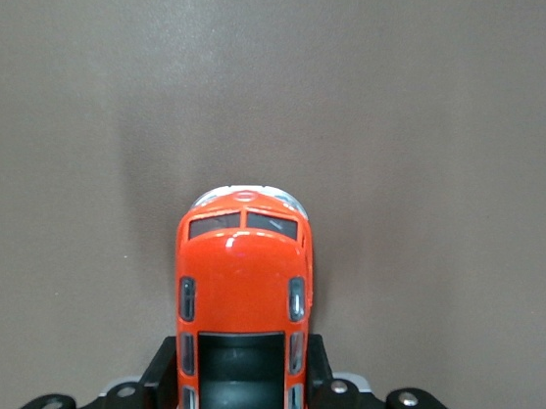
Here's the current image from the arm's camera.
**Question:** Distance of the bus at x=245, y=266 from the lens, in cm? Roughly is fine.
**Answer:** 11 cm

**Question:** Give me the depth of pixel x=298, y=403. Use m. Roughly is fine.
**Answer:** 0.12 m

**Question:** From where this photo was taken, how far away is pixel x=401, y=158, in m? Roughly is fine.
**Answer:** 0.17 m

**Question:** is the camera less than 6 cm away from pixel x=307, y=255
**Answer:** no

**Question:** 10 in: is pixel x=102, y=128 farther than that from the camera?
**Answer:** no

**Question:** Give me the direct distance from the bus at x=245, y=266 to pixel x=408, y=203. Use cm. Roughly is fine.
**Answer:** 9 cm

